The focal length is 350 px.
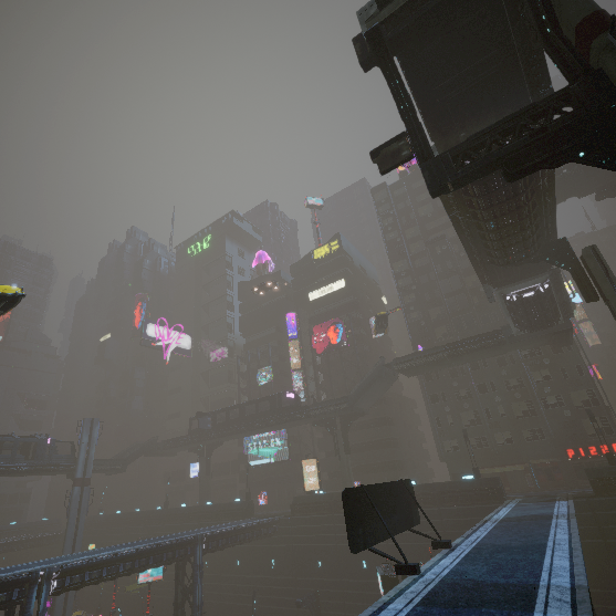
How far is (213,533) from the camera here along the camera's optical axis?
37.6 m

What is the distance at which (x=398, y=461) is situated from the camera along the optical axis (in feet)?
167

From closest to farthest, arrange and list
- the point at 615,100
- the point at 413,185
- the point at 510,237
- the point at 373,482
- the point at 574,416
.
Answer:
the point at 615,100
the point at 510,237
the point at 574,416
the point at 373,482
the point at 413,185

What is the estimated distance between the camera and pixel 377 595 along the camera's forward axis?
1393 inches

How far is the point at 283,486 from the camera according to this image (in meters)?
56.7

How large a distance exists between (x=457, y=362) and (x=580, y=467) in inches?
644

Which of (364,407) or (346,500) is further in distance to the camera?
(364,407)

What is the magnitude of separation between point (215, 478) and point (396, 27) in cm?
7547

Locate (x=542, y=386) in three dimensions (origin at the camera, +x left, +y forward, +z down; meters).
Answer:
(-26.89, 41.96, 9.08)

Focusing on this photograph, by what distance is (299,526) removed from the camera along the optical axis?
1653 inches

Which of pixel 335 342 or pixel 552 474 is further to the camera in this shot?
pixel 335 342

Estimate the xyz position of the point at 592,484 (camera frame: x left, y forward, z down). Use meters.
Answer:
(-23.30, 30.13, 14.58)

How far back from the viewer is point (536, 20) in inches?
530

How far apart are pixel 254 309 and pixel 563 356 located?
52.7 m

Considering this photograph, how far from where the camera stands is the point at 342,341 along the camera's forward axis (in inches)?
2260

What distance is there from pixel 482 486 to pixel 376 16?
37.4 m

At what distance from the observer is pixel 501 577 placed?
1110cm

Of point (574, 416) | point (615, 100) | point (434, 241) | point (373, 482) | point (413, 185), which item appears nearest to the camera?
point (615, 100)

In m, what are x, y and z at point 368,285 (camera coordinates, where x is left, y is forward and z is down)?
(-12.07, 71.74, -4.39)

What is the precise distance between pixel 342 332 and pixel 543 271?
31568mm

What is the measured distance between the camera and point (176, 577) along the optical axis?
3326 cm

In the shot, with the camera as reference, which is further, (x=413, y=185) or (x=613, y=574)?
(x=413, y=185)

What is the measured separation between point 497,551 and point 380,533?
469 cm
